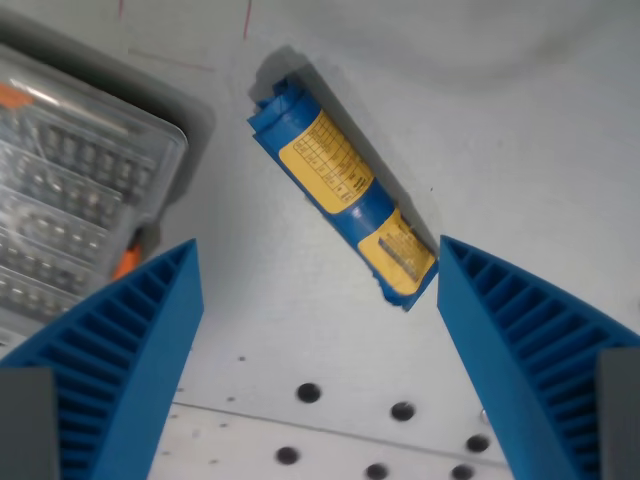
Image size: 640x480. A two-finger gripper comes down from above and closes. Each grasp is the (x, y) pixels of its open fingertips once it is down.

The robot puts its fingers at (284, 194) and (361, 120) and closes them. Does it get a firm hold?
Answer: Yes

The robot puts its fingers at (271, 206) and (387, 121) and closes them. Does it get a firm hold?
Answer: Yes

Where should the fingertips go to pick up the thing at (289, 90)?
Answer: [[309, 223], [393, 162]]

